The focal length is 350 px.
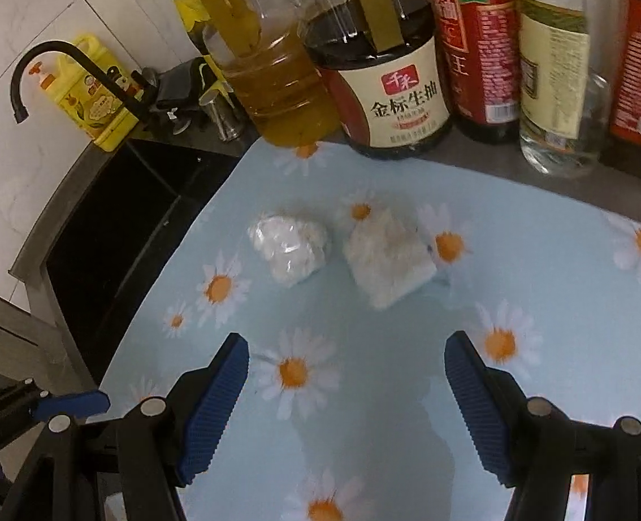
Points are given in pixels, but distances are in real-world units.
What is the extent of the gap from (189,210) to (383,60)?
58.4 cm

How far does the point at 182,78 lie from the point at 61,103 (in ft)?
0.90

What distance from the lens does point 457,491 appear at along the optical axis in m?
0.15

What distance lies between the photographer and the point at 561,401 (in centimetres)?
14.8

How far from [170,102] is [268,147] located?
0.28m

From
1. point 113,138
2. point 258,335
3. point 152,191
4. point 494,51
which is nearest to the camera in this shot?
point 494,51

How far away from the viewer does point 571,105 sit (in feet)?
0.48

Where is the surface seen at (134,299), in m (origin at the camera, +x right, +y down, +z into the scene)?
(-0.382, 0.080, 0.637)

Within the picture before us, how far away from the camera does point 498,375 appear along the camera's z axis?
0.08 metres

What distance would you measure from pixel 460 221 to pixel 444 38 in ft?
0.42

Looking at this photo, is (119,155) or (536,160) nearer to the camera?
(536,160)

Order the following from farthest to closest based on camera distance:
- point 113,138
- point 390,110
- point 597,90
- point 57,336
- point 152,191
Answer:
point 152,191 > point 113,138 > point 57,336 > point 390,110 > point 597,90

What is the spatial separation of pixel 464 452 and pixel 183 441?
0.16 metres

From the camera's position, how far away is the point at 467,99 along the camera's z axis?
21.8 centimetres

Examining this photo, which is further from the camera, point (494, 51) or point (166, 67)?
point (166, 67)

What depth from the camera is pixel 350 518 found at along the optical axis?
0.540ft

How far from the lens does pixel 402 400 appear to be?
18.9 centimetres

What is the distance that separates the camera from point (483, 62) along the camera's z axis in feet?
0.59

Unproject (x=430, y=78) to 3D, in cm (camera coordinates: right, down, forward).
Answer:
(7.6, -12.9, 21.2)

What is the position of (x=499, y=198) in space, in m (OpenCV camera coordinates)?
(0.127, -0.044, 0.221)

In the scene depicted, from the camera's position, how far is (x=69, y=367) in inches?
13.41

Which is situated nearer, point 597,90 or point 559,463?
point 559,463

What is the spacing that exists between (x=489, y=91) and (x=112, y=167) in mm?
660
